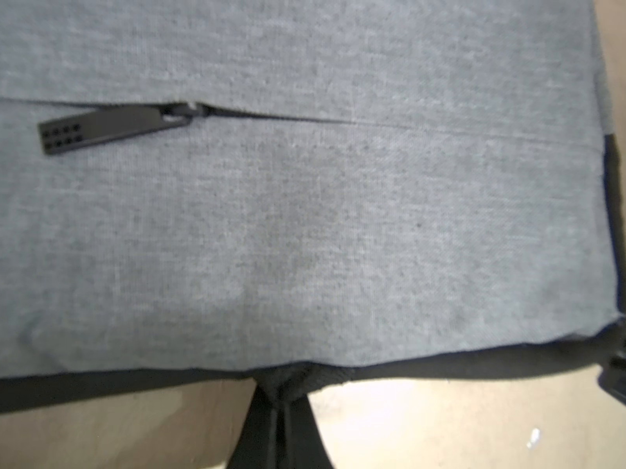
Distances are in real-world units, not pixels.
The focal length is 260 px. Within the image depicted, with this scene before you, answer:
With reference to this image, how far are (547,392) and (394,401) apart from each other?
92 millimetres

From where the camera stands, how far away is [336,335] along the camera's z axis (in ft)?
0.298

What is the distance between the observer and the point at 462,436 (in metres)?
0.138

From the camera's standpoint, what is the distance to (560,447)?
157 millimetres

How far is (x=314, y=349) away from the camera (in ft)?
0.297

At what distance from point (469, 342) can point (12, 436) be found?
0.557ft

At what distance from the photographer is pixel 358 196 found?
0.092 m

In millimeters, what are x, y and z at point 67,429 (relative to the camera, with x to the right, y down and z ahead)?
(-90, 67, 88)

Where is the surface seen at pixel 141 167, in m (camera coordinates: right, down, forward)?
(-0.054, -0.020, 0.077)

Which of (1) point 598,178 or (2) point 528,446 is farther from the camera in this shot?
(2) point 528,446

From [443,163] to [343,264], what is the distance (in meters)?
0.052

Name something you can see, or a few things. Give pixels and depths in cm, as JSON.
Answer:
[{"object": "black strap", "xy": [300, 378], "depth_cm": 8.3}]

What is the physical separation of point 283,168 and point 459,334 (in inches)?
3.48

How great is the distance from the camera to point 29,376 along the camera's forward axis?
0.076 metres

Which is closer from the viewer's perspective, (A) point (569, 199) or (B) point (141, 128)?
(B) point (141, 128)

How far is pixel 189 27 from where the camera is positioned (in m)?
0.080

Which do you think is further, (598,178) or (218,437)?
(598,178)

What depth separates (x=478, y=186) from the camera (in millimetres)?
106
